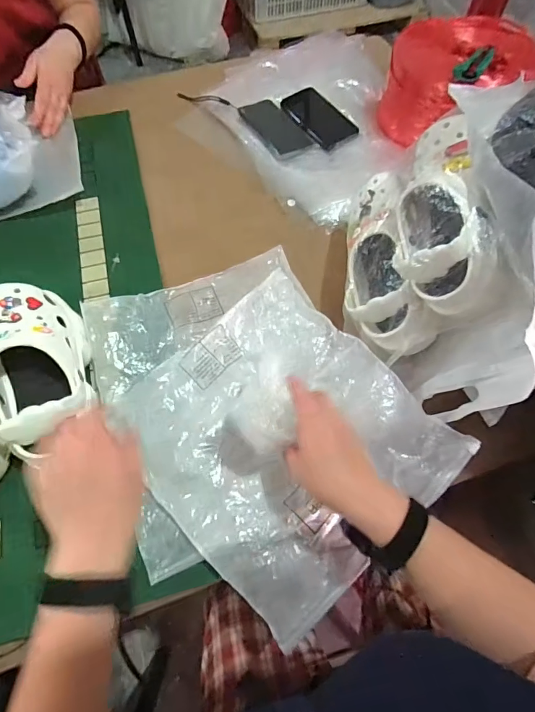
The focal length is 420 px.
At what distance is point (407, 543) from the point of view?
38.7 centimetres

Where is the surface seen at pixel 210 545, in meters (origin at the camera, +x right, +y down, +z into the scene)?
(-0.063, 0.209, 0.462)

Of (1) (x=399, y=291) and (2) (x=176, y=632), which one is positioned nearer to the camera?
(1) (x=399, y=291)

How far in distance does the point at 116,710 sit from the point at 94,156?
1.117 meters

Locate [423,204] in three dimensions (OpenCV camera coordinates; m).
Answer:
(0.168, -0.163, 0.452)

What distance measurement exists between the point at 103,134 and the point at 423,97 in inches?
22.73

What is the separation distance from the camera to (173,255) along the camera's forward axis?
0.662 meters

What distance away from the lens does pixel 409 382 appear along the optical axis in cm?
54.7

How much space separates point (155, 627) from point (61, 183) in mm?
938

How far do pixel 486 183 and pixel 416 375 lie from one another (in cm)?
23.4

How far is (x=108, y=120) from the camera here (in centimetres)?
80.5

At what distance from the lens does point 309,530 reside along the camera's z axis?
470mm

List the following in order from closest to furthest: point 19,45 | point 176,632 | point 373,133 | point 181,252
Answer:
1. point 181,252
2. point 373,133
3. point 19,45
4. point 176,632

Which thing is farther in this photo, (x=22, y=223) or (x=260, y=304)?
(x=22, y=223)

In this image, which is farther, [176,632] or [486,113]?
[176,632]

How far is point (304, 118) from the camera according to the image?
2.568ft

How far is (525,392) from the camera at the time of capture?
0.383m

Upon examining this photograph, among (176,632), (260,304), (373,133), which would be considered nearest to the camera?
(260,304)

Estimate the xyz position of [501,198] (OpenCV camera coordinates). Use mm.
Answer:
(228, -153, 408)

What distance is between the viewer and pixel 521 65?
67.6 cm

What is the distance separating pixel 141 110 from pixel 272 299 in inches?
20.89

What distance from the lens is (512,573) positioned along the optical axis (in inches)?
14.52

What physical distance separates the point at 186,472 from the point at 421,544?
0.266 metres
